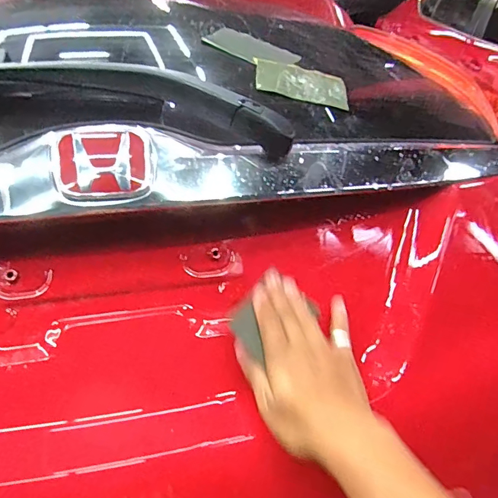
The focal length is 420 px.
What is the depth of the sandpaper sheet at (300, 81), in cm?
52.6
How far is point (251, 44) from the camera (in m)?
0.550
